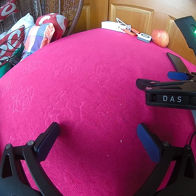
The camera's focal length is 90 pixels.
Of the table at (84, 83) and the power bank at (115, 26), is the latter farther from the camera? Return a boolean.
True
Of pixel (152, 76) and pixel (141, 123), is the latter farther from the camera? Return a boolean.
False
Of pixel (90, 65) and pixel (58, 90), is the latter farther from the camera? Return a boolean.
False
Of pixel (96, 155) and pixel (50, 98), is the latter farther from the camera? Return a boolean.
True
